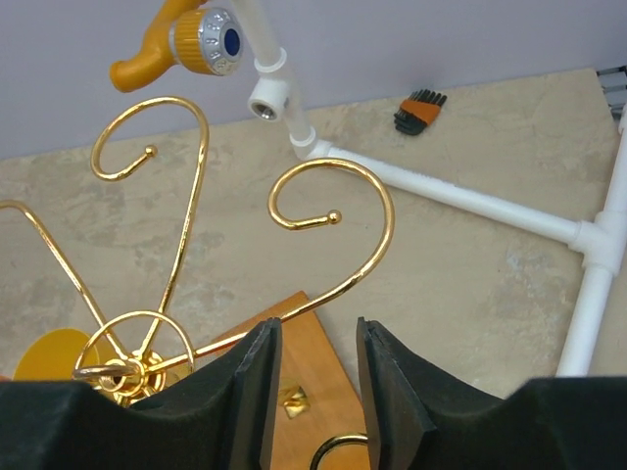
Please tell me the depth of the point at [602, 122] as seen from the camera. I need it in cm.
About 51.1 centimeters
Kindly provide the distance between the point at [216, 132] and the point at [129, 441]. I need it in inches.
About 24.6 inches
